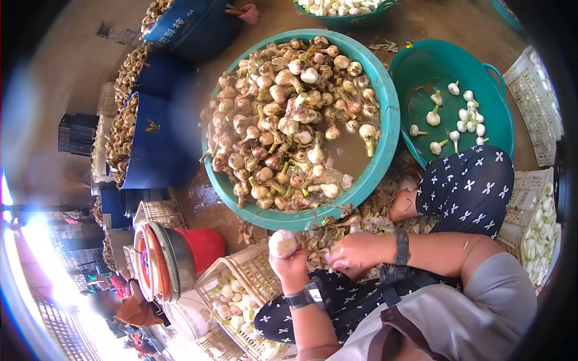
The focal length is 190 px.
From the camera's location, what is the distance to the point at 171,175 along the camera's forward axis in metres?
1.158

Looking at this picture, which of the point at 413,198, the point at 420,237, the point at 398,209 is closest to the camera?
the point at 420,237

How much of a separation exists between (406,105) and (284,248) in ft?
2.182

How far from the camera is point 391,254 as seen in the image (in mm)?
269

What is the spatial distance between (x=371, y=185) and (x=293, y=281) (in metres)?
0.308

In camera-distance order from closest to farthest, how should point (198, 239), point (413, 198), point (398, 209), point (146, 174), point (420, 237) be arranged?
point (420, 237), point (413, 198), point (398, 209), point (198, 239), point (146, 174)

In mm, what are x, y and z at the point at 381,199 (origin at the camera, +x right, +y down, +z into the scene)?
(308, 53, 539)

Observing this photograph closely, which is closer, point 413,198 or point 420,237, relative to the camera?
point 420,237

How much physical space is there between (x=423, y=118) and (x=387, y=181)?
0.311 m

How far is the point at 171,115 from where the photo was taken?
1.089m

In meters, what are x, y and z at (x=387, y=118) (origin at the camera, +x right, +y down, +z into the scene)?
(0.285, -0.182, 0.441)

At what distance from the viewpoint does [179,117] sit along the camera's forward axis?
3.835 ft

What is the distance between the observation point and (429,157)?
0.531 m

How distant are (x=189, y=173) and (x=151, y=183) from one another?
0.444 meters

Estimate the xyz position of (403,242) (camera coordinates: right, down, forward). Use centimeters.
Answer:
(20.4, 10.5, 26.3)

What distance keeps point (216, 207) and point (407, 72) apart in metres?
1.138

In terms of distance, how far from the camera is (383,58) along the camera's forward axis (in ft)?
1.979

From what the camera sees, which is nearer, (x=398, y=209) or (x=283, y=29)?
(x=398, y=209)

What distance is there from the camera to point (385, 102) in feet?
1.439

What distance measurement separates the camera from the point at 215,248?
0.849m

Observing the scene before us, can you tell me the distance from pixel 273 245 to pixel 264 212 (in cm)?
28.2

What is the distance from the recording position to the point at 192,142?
1.329 metres

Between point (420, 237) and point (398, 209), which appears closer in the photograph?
point (420, 237)
